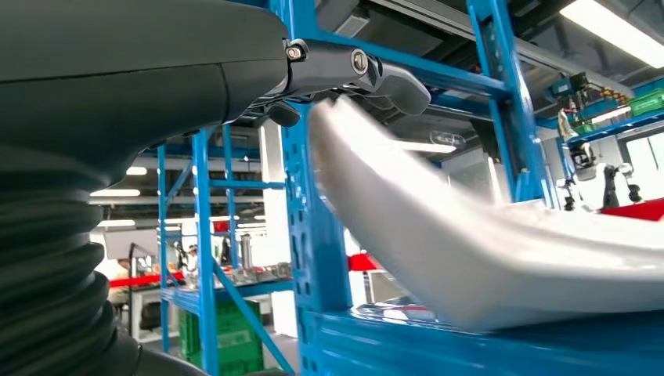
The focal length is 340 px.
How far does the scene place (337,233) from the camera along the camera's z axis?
26.6 centimetres
